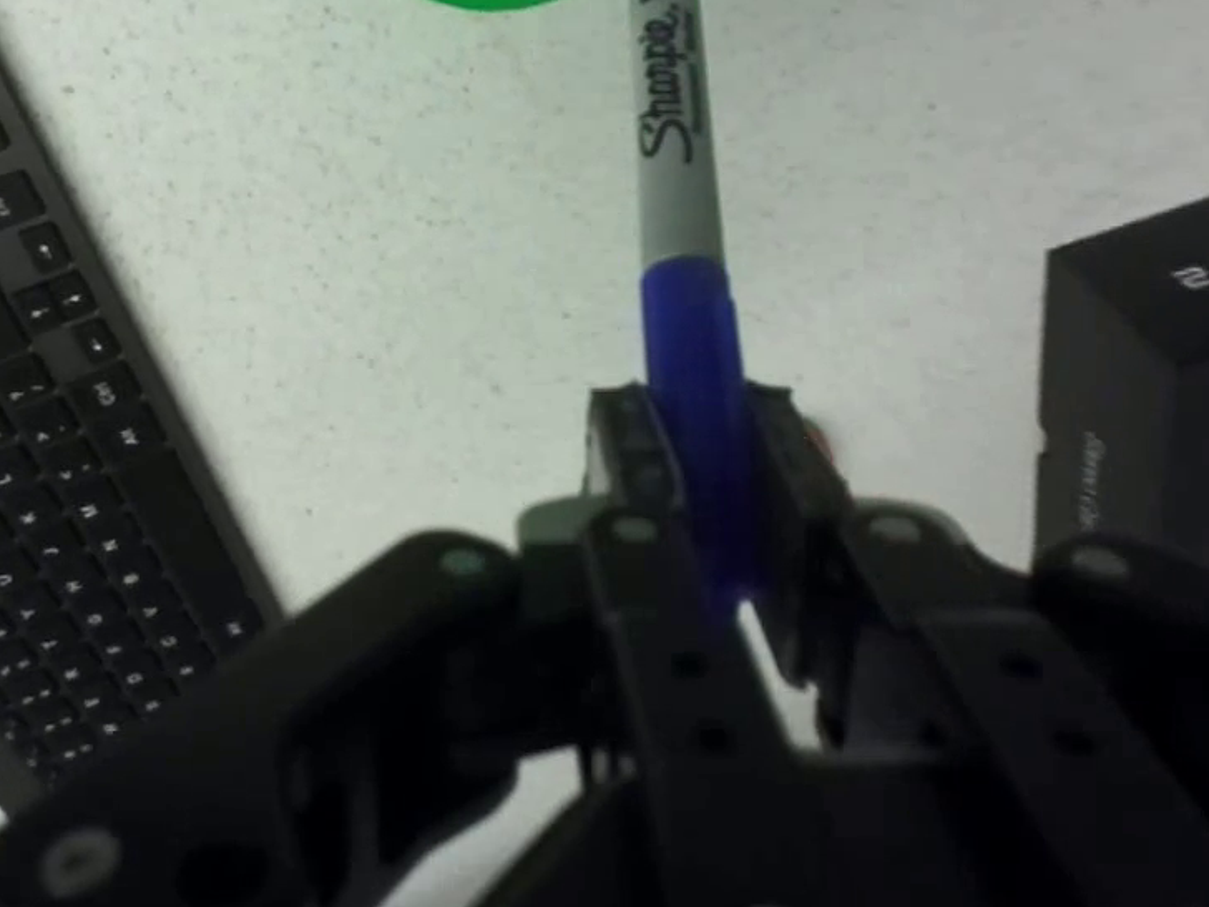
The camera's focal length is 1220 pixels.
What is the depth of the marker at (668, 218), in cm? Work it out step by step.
True span ~ 1.2 cm
Opposite edges: (641, 222), (720, 213)
Span in pixels = sqrt((720 - 641)**2 + (222 - 213)**2) = 80 px
Distance from the camera = focal length * true span / span in pixels = 1220 * 1.2 / 80 = 18.3 cm
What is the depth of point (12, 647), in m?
0.456
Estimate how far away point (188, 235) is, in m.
0.382
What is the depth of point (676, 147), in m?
0.191
